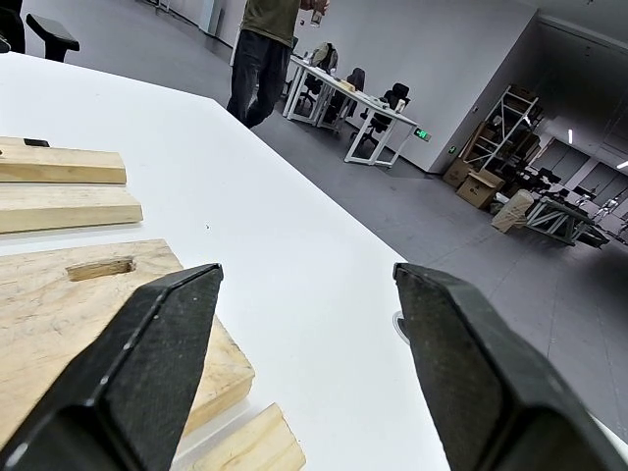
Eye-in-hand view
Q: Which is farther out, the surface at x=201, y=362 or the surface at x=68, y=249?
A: The surface at x=68, y=249.
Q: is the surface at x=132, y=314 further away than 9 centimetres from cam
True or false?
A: False.
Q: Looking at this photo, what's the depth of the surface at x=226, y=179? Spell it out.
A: Forty-three centimetres.
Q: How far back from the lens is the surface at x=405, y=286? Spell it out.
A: Nine centimetres.
